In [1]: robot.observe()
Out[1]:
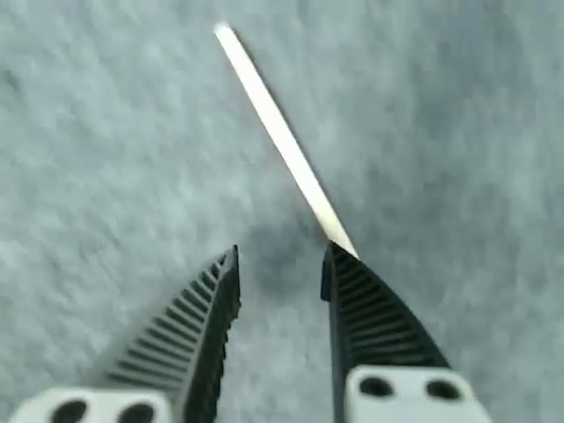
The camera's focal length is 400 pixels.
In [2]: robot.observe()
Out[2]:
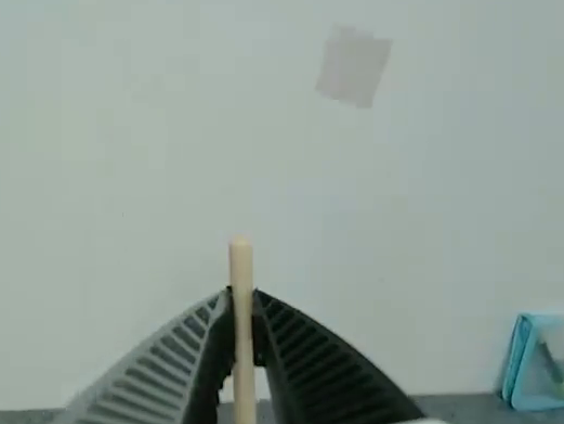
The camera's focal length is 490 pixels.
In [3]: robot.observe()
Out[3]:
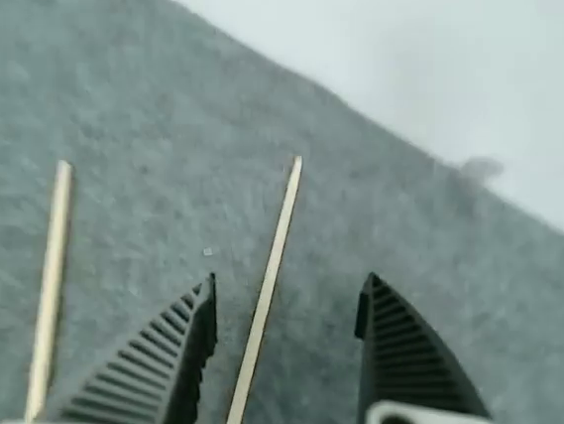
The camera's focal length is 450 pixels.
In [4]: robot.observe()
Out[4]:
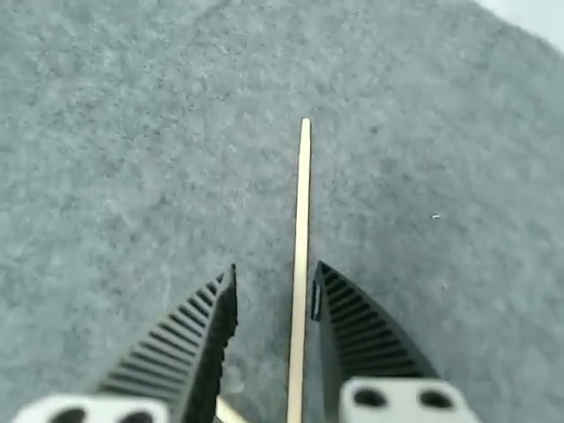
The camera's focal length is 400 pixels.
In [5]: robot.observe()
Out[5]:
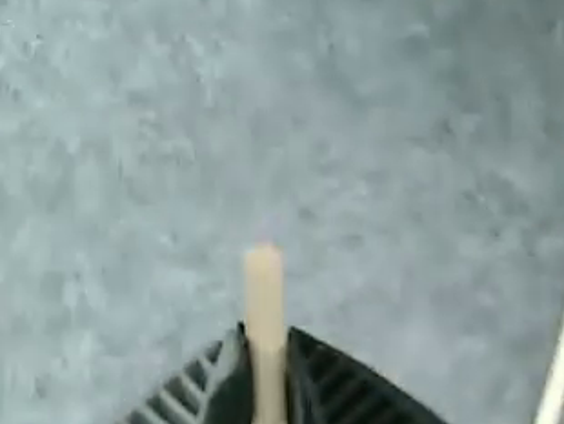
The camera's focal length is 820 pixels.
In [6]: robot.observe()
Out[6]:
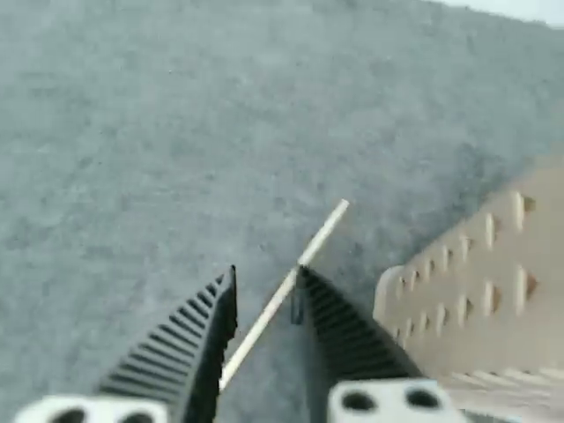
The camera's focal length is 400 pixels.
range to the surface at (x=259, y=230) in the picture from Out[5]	251 mm
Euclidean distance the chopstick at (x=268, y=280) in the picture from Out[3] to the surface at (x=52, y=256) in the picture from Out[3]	106 mm
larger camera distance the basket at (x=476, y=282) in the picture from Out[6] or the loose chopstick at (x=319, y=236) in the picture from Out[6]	the loose chopstick
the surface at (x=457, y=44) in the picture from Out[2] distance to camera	426 mm
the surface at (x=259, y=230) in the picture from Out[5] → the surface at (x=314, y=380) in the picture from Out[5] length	135 mm
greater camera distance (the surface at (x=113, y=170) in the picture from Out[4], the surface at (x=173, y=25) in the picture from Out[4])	the surface at (x=173, y=25) in the picture from Out[4]
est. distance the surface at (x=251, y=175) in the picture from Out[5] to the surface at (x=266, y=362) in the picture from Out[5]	126 mm
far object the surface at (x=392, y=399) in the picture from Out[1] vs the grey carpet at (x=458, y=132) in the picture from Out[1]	the grey carpet at (x=458, y=132) in the picture from Out[1]
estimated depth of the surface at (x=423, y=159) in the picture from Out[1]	129 mm
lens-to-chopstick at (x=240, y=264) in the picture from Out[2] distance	126 mm
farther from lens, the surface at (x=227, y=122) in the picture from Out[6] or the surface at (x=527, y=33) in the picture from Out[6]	the surface at (x=527, y=33) in the picture from Out[6]
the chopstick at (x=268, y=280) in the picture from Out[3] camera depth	238 mm
